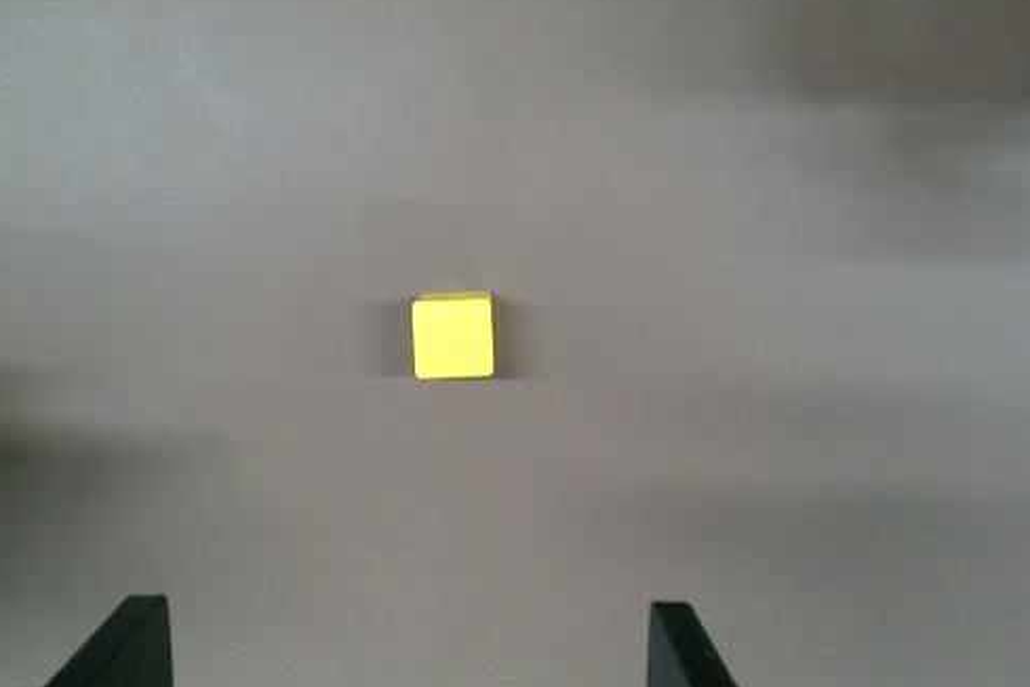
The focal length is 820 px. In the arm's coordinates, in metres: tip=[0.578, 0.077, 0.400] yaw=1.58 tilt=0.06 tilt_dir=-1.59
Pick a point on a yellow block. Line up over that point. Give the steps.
Yellow block: at (453, 323)
Spot straight below the gripper: (482, 355)
Offset right in the image ≈ -0.018 m
Offset up in the image ≈ 0.021 m
Image right, in the arm's axes = (cos(yaw), sin(yaw)) = (cos(1.58), sin(1.58)) = (-0.009, 1.000)
Image up, in the arm's axes = (-sin(yaw), cos(yaw)) = (-1.000, -0.009)
Move = offset right · image right + offset up · image up = -0.018 · (-0.009, 1.000) + 0.021 · (-1.000, -0.009) = (-0.021, -0.018) m
Goal = tip + move = (0.578, 0.077) + (-0.021, -0.018) = (0.557, 0.059) m
Distance to move = √((-0.021)² + (-0.018)²) = 0.028 m
Lined up to begin with (within 0.02 m)? 0.028 ≥ 0.02, so no
